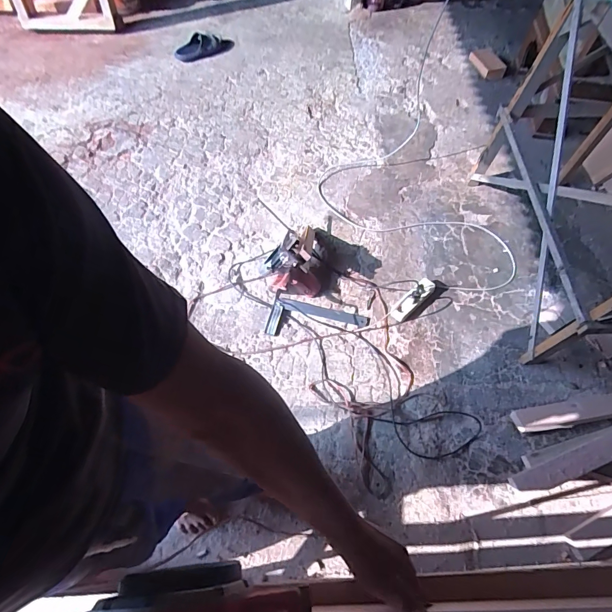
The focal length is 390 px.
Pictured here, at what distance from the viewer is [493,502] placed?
116.9 centimetres

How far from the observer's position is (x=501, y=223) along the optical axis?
168.6 cm

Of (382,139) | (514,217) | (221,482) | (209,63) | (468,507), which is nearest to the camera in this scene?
(221,482)

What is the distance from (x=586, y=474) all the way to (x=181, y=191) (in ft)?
5.986

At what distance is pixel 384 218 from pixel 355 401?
802mm

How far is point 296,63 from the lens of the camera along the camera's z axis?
205.0 cm

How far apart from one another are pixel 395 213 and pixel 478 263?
0.406m

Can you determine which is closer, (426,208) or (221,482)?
(221,482)

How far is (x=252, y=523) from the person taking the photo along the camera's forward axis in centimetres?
112.4

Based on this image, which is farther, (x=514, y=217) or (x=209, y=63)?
(x=209, y=63)

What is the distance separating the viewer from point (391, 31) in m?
2.248

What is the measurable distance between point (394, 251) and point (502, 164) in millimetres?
779

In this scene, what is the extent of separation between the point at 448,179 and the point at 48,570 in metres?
1.875

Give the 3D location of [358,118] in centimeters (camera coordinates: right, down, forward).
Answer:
(26.1, -92.4, 193.7)

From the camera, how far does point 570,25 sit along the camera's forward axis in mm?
1138

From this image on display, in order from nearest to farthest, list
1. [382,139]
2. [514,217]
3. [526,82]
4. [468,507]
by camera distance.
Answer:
[468,507] → [526,82] → [514,217] → [382,139]

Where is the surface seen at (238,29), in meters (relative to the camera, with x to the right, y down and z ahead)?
(-0.372, -1.542, 2.214)

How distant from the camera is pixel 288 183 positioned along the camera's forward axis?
1.745 m

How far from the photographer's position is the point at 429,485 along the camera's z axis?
118.4 centimetres

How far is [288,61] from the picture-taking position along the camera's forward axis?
6.755ft

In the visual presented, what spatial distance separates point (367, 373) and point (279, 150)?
1.135m

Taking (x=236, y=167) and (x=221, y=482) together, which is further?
(x=236, y=167)

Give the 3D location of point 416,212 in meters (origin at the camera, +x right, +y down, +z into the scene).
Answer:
(0.489, -0.410, 1.713)
